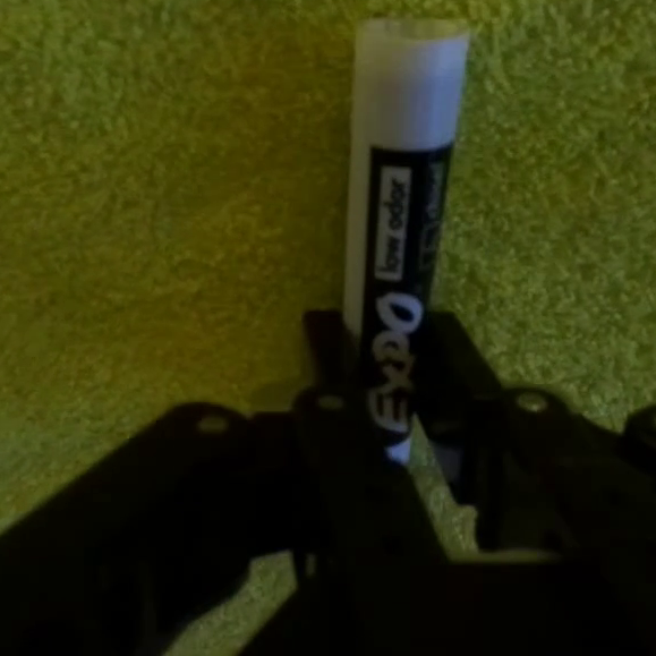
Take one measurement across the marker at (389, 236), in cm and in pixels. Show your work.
Actual size ≈ 1.6 cm
Edge pixels: (347, 231), (437, 243)
Size in the image = √((437 − 347)² + (243 − 231)²) = 91 px
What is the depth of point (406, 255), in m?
0.146
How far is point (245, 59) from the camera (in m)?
0.148
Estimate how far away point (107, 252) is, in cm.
17.1
